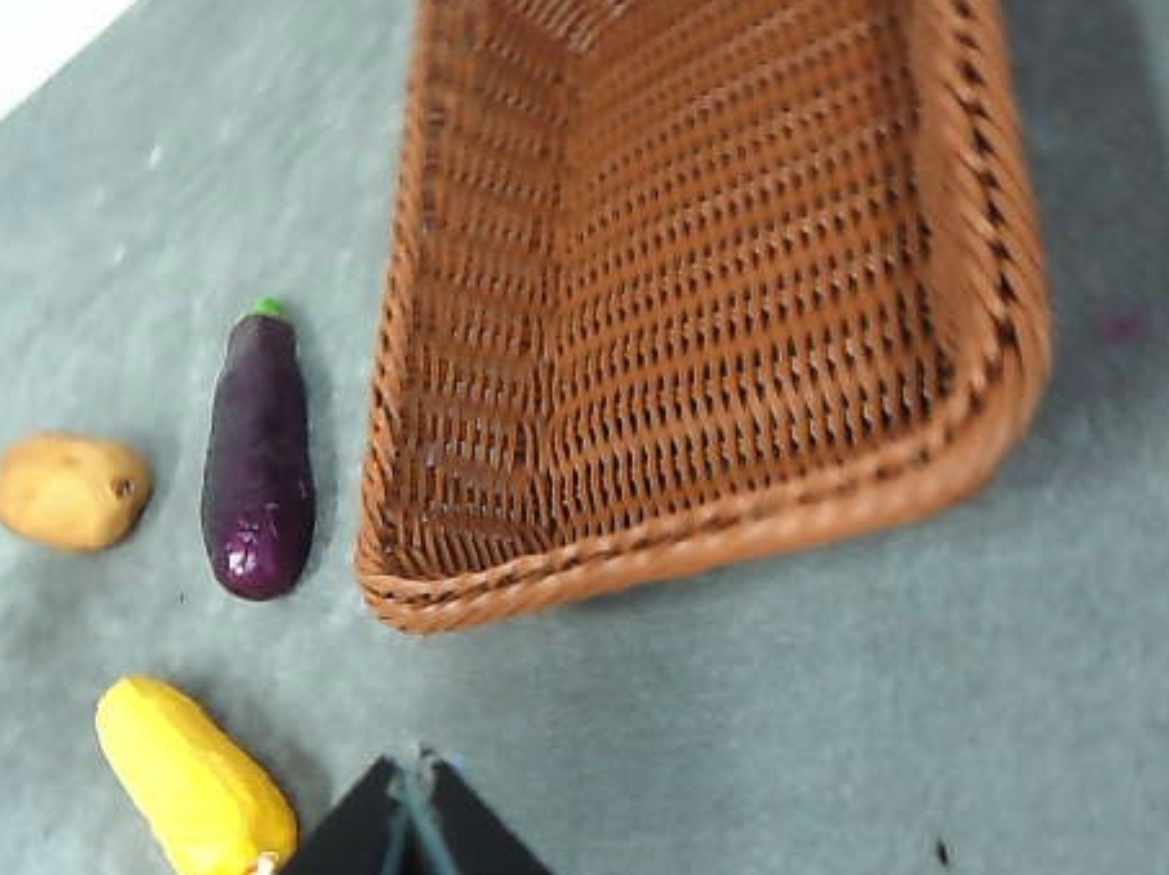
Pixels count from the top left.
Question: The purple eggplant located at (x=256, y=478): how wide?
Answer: 4.0 centimeters.

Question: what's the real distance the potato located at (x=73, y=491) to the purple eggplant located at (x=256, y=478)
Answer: 12.6 centimeters.

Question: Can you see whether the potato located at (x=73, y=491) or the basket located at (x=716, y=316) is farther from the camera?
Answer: The potato.

